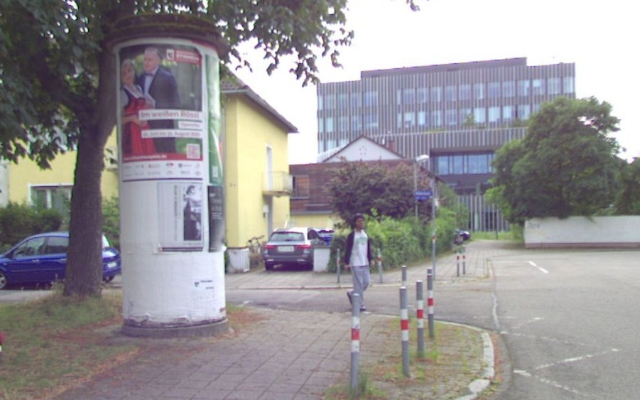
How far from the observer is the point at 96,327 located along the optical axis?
990 cm

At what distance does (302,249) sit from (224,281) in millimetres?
14597

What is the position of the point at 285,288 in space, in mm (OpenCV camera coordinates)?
(-1015, 2435, 19977)

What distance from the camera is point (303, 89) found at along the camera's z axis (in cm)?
1292

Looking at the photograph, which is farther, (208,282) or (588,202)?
(588,202)

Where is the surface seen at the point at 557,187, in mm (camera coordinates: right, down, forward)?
(16355, -762, 50312)

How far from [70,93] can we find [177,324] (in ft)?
17.8

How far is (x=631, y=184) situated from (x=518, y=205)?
322 inches

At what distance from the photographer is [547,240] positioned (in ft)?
164

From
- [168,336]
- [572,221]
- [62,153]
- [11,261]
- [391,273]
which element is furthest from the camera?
[572,221]

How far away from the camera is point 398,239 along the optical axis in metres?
26.7

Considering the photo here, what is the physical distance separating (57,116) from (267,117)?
878 inches

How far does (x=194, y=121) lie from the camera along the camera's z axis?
29.5 feet

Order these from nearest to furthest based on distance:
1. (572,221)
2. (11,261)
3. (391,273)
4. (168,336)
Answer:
(168,336) → (11,261) → (391,273) → (572,221)

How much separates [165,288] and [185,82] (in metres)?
2.55

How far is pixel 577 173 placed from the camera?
153 feet

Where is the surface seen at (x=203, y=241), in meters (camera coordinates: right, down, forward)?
(-1.50, 0.51, 8.99)

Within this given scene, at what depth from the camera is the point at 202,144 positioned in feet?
29.6

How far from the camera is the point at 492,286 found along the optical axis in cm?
1903

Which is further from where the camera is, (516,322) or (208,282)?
(516,322)

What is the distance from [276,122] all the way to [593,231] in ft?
83.5

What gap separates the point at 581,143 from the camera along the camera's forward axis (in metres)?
45.9

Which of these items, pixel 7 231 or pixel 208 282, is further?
pixel 7 231
